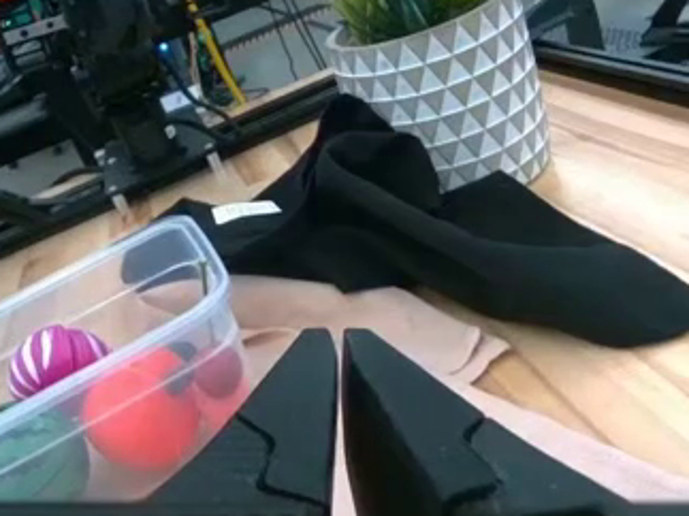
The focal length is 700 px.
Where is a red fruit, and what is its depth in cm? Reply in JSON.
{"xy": [143, 431], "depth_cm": 32.2}
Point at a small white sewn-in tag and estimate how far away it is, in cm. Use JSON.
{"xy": [229, 212], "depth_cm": 44.7}
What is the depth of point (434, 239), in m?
0.365
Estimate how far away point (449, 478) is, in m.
0.063
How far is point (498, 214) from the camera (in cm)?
42.0
